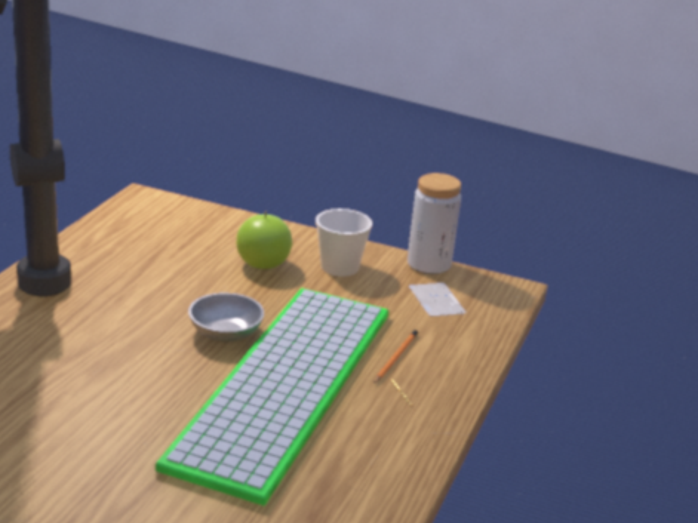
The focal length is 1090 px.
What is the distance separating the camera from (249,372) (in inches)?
52.36

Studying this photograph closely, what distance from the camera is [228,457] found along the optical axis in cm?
118.2

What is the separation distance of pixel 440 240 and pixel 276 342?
1.075 ft

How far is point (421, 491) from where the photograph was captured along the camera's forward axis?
1.189 metres

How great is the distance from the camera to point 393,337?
1.464 metres

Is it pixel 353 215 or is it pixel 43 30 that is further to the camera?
pixel 353 215

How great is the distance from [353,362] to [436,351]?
126 mm

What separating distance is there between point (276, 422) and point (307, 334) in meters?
0.197

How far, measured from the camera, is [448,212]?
5.176 ft

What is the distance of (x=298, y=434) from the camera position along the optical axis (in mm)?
1234

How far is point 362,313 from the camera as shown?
4.859 feet

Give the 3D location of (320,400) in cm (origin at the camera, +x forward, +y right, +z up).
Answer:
(129.6, -3.3, -16.5)

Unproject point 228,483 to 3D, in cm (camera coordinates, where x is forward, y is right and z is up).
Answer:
(114.8, -12.7, -23.6)

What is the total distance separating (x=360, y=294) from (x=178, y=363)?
0.314 metres

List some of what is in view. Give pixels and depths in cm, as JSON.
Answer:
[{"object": "cup", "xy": [346, 245], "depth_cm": 156.8}, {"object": "bowl", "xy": [225, 316], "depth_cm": 146.3}, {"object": "card", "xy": [437, 300], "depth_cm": 156.1}, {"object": "keyboard", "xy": [274, 397], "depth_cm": 128.8}]

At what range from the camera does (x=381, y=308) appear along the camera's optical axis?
149.9 centimetres
